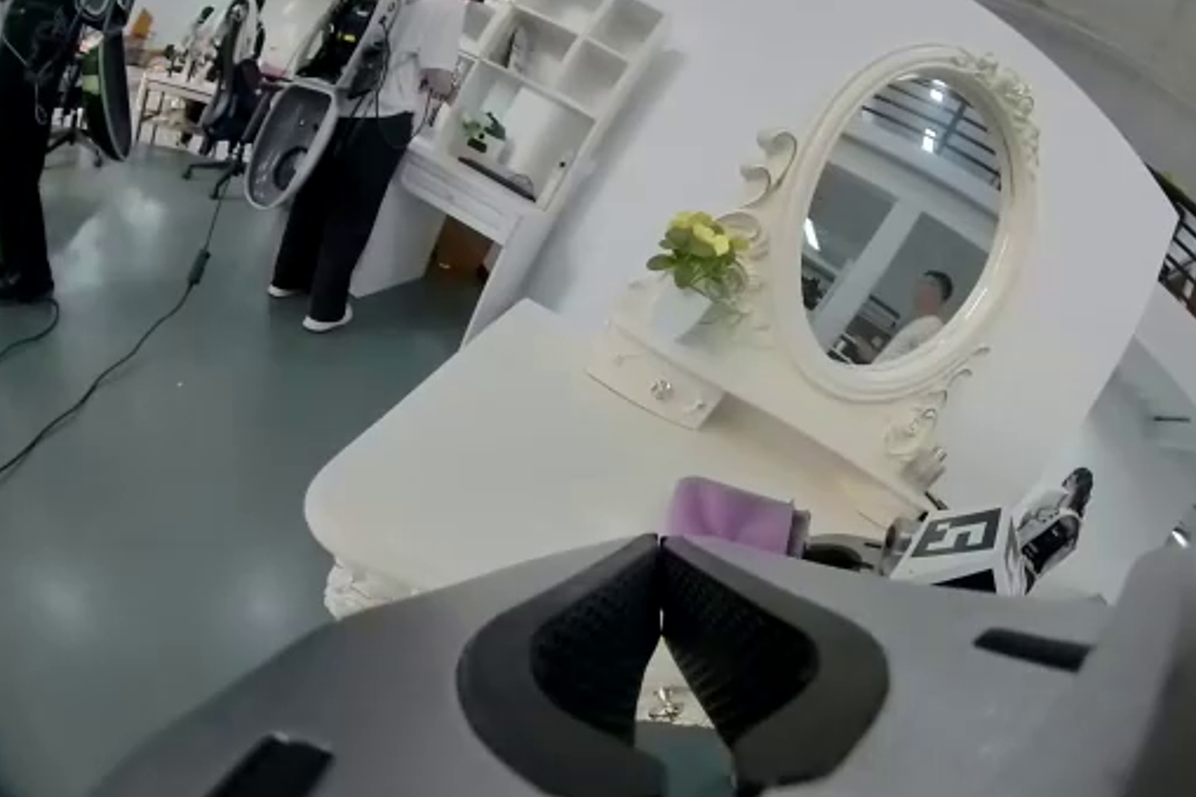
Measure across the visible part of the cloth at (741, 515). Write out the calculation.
Real size ~ 10.9 cm
Opposite edges: (667, 503), (797, 524)
Size in pixels = sqrt((797 - 667)**2 + (524 - 503)**2) = 132 px
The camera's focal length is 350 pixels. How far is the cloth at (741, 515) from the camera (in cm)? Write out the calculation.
Depth = focal length * real size / size in pixels = 350 * 10.9 / 132 = 28.9 cm
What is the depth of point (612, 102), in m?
1.461
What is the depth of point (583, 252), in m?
1.777
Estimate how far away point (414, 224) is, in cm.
155.8
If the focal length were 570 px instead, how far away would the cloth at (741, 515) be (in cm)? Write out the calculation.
Depth = focal length * real size / size in pixels = 570 * 10.9 / 132 = 47.1 cm
